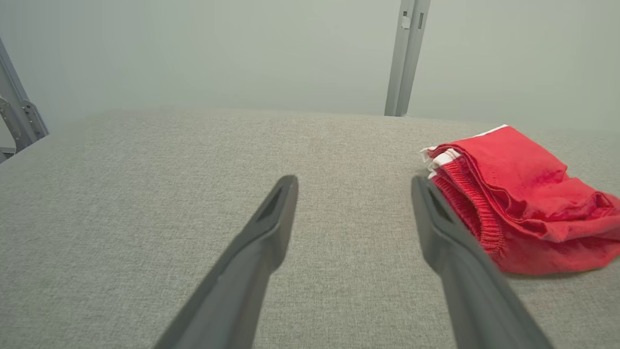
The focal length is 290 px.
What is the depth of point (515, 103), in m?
0.809
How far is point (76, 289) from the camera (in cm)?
19.1
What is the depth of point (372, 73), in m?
0.740
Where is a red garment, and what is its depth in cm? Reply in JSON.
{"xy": [552, 227], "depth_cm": 19.4}
